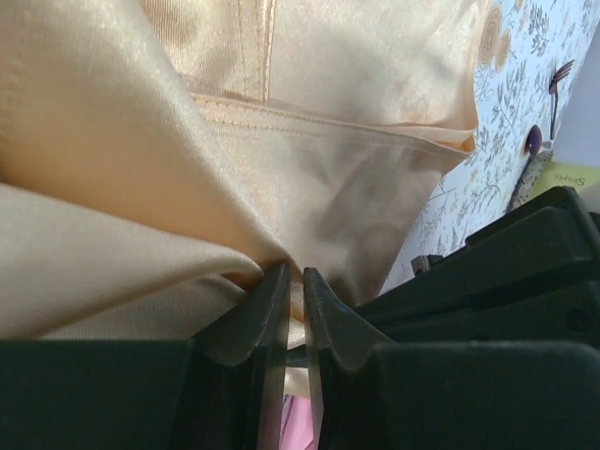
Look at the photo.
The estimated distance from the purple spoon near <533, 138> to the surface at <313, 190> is 453 mm.
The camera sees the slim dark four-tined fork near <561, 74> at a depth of 474 mm.
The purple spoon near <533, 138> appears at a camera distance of 501 mm.
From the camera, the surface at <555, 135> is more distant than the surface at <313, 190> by 505 mm.
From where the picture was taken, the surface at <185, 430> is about 38 mm away.
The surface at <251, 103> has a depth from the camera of 123 mm.
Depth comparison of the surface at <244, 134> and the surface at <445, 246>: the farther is the surface at <445, 246>.
